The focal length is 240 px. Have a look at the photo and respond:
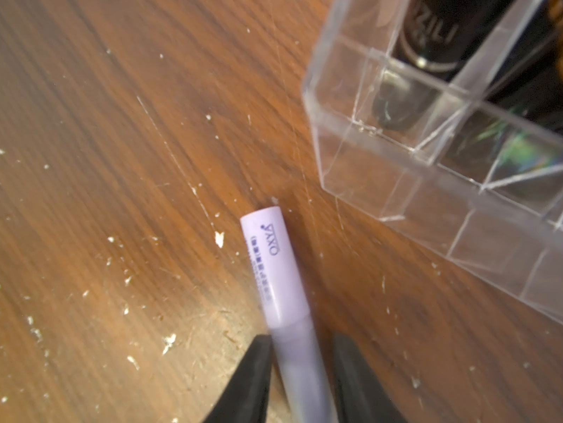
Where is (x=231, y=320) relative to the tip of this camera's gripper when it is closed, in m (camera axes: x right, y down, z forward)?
(-0.027, -0.005, 0.013)

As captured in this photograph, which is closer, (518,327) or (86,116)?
(518,327)

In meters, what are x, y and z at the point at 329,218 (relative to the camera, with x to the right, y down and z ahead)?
(0.022, 0.003, 0.105)

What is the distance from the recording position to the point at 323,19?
0.115 m

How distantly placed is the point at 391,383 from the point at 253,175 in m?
0.102

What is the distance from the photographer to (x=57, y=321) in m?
0.121

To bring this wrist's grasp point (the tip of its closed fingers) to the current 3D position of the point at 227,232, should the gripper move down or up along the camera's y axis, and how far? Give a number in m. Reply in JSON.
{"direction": "up", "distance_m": 0.041}

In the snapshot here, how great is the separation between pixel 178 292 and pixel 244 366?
5.6cm

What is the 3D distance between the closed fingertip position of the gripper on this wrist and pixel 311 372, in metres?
0.012

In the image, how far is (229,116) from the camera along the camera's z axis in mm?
117

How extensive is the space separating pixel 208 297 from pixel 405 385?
0.091 metres

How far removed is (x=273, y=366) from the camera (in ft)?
0.336

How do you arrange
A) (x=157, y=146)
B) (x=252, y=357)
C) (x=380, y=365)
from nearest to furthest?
(x=252, y=357)
(x=380, y=365)
(x=157, y=146)

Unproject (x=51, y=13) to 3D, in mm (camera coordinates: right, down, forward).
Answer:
(-130, -103, 138)

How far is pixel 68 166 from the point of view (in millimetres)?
128

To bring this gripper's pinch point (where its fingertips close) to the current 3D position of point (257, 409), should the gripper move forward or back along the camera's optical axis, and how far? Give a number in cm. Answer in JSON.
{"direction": "back", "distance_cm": 2.8}

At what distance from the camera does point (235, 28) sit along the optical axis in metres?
0.122

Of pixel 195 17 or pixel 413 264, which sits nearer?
pixel 413 264

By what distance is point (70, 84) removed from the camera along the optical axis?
132 mm

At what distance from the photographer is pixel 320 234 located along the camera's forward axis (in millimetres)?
105

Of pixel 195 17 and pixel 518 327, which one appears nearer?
pixel 518 327

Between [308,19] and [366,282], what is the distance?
121mm

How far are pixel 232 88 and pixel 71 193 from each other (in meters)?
0.098

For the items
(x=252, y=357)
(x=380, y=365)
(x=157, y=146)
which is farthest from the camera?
(x=157, y=146)

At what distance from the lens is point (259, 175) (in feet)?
0.369

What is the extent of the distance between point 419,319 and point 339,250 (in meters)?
0.042

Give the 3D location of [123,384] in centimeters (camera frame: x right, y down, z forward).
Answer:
(-7.4, 7.6, 11.4)
